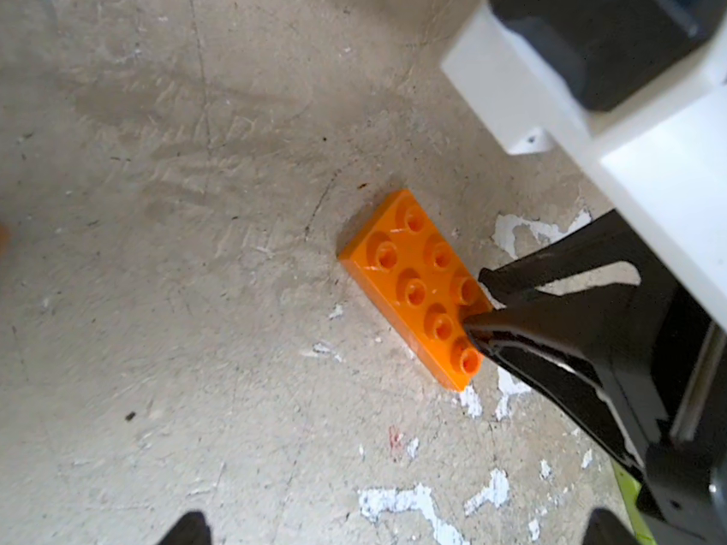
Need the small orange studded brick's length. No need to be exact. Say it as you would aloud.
Six centimetres.
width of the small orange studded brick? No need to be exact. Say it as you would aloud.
Three centimetres.
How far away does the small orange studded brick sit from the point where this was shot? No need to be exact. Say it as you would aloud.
Nineteen centimetres.
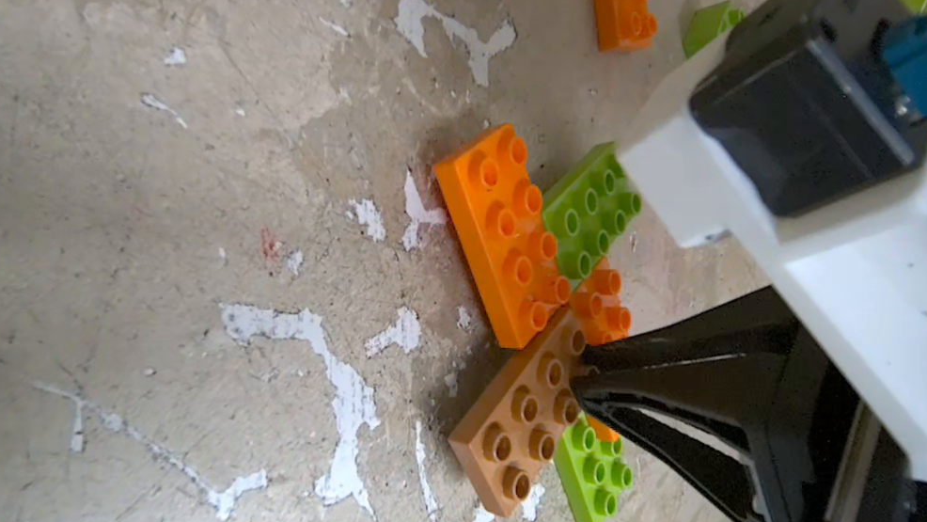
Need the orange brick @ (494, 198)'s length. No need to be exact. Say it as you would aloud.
Six centimetres.
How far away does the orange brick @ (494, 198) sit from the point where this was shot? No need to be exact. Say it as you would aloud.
Twenty centimetres.
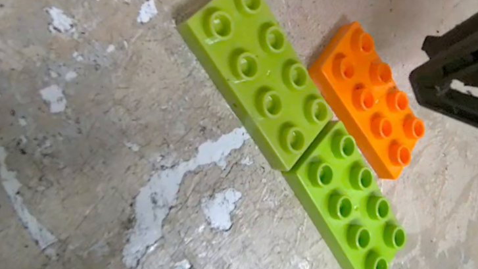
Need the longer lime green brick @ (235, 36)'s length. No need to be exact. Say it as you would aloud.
Six centimetres.
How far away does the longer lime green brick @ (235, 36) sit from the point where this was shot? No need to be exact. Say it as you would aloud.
Sixteen centimetres.
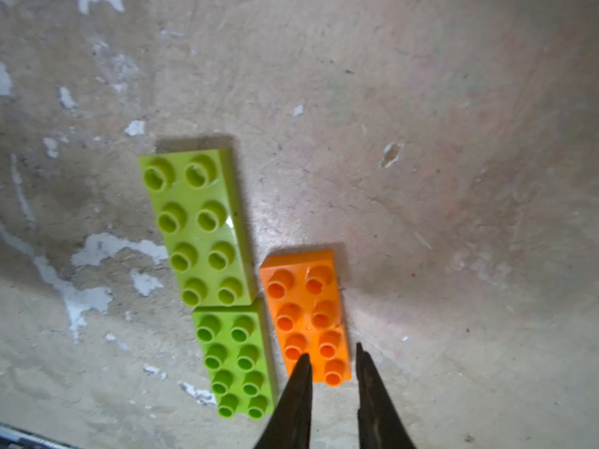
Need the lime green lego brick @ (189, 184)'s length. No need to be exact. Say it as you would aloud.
Six centimetres.
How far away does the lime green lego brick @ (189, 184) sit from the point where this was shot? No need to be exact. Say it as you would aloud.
Nine centimetres.
